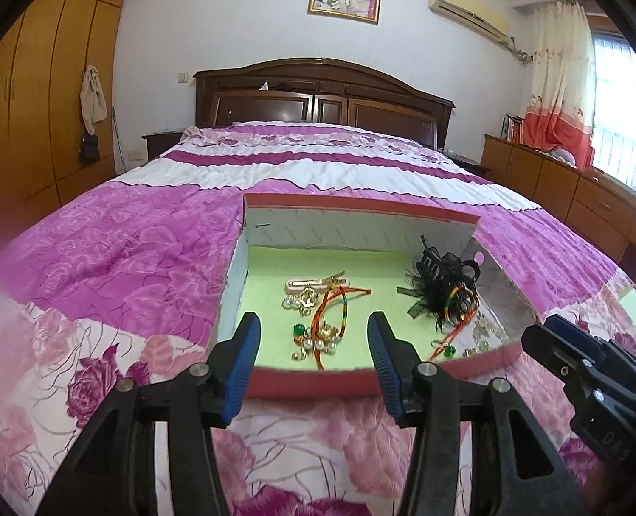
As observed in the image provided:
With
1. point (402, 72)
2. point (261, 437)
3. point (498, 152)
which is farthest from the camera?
point (498, 152)

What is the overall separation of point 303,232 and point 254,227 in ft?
0.166

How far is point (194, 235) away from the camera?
30.7cm

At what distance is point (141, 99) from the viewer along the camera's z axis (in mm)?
1483

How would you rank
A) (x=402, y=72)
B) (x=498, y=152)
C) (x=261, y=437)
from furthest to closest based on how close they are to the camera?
(x=498, y=152)
(x=402, y=72)
(x=261, y=437)

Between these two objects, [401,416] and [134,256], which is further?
[134,256]

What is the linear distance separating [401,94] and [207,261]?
204.1 cm

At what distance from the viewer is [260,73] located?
152.3cm

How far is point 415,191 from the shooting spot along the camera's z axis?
612 mm

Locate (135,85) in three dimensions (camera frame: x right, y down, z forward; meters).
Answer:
(-1.502, -1.434, 1.397)

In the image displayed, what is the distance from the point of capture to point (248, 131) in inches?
50.43

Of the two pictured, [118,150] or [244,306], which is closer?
[244,306]

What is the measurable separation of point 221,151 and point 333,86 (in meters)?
1.198

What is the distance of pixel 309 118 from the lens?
1.671 meters

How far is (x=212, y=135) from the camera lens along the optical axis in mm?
1172

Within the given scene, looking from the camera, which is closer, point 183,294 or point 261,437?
point 261,437

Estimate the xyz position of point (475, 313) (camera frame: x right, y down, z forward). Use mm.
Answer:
(172, 61, 243)

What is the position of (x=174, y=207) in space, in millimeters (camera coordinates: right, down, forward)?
(-247, -88, 396)

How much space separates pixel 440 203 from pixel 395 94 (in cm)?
162.0

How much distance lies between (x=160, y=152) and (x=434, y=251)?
1863 mm

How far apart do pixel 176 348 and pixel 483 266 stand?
0.328 metres

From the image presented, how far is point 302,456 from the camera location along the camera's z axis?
0.406ft

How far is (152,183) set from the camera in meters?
0.505
